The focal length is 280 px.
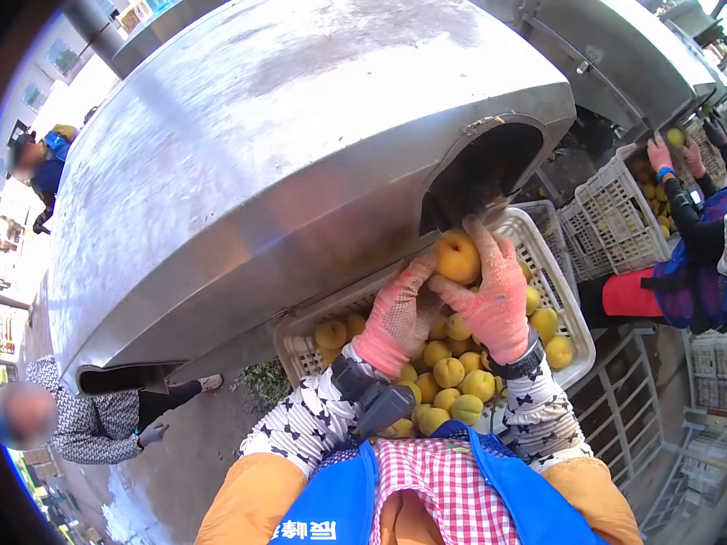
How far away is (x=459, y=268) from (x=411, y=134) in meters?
0.149

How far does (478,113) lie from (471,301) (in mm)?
189

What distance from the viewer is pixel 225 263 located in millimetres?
215

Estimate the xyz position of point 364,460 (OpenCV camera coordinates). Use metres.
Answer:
(-0.005, 0.183, 0.229)

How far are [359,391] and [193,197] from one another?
0.251 meters

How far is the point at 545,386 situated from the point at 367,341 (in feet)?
0.725

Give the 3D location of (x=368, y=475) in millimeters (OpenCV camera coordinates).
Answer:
(-2, 182, 203)

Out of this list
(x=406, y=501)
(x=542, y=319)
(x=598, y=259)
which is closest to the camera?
(x=406, y=501)

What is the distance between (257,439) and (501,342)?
304 millimetres

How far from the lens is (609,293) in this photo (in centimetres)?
64.9

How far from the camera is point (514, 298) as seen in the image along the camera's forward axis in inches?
10.12

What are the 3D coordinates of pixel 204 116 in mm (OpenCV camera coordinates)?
(-168, -157, 218)

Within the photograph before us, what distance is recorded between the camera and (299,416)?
11.12 inches

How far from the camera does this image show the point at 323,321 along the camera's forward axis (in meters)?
0.555

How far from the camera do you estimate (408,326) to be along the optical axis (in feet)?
0.947

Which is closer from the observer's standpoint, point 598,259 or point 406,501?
point 406,501

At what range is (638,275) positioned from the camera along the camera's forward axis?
1.659 ft

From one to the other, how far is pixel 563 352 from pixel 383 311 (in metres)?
0.411

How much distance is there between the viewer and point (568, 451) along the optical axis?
216 millimetres

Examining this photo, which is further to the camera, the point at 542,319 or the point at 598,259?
the point at 598,259

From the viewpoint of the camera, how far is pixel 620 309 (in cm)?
60.2

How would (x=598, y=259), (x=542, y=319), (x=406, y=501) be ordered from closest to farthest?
(x=406, y=501), (x=542, y=319), (x=598, y=259)
